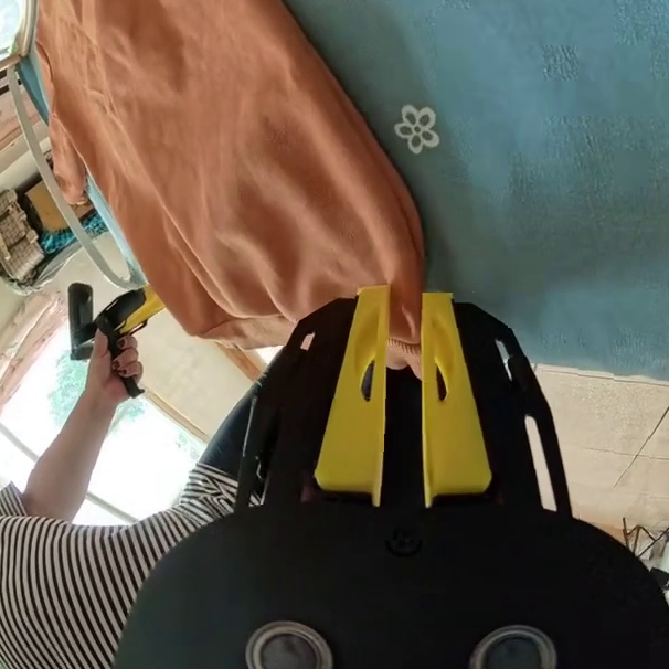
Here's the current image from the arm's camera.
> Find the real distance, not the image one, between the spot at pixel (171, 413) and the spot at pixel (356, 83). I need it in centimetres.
The direct distance between the spot at pixel (171, 413) and the spot at pixel (356, 83) works out to 396.7 cm.
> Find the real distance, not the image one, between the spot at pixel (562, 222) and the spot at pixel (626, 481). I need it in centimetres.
The direct distance between the spot at pixel (562, 222) and the spot at pixel (626, 481) works out to 201.0 cm.
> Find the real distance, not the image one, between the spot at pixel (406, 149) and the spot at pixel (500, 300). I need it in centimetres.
The direct distance between the spot at pixel (406, 149) and the spot at pixel (500, 300) works out to 10.1 cm.
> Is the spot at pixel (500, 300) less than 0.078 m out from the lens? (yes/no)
no
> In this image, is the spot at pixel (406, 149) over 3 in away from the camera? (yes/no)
yes
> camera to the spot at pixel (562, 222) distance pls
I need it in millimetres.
The range from the camera to the spot at pixel (562, 222) is 107 mm.
